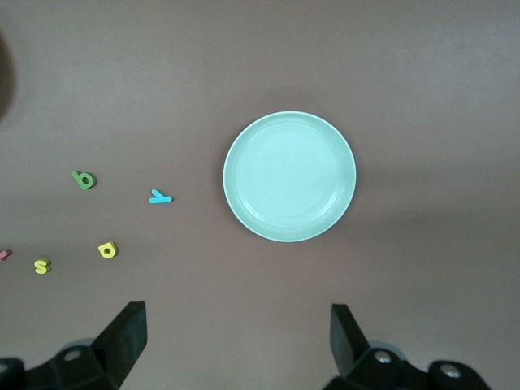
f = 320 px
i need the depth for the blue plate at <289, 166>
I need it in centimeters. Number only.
48.5
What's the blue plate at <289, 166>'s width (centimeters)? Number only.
19.7
